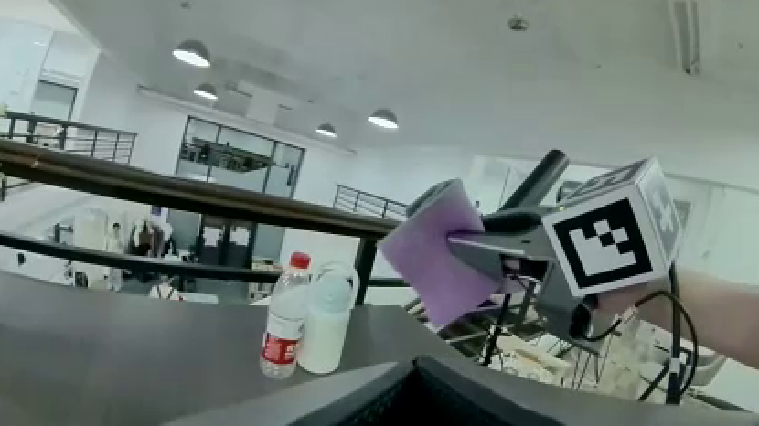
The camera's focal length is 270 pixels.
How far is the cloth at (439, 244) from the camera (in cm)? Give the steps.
True span ~ 12.6 cm
Opposite edges: (413, 207), (482, 304)
Apparent span = sqrt((482 - 413)**2 + (304 - 207)**2) = 119 px
Depth = focal length * true span / apparent span = 270 * 12.6 / 119 = 28.6 cm
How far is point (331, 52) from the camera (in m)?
4.07
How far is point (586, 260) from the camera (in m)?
0.16
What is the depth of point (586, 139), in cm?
297.5
